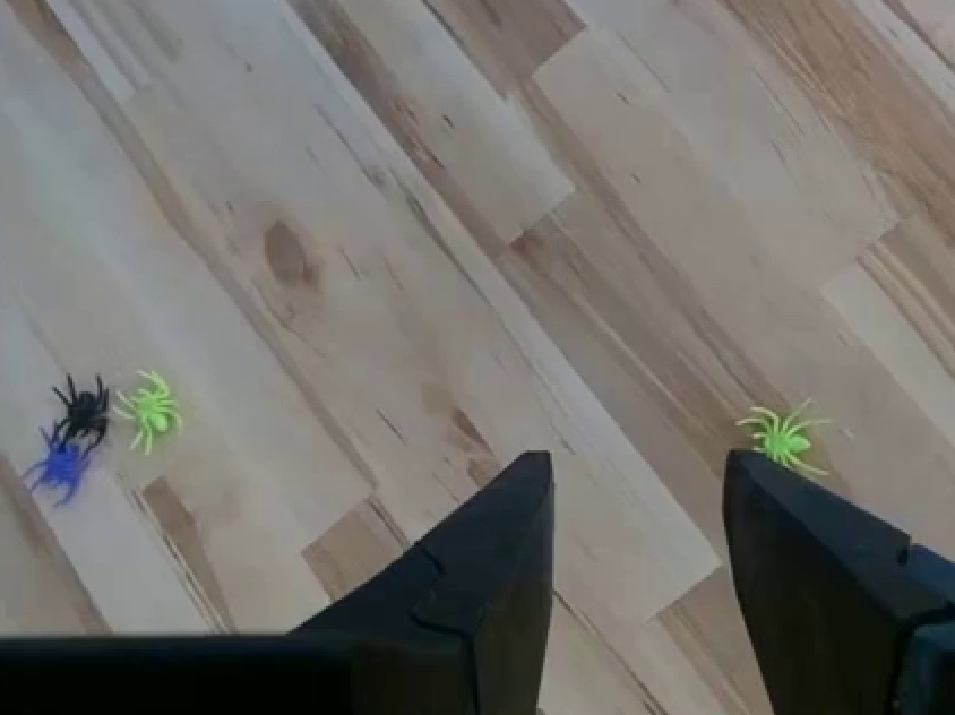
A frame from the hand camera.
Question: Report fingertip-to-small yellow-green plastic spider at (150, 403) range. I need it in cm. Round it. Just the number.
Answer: 28

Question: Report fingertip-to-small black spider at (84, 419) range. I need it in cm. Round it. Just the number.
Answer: 30

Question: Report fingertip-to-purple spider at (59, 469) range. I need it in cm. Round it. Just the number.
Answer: 31

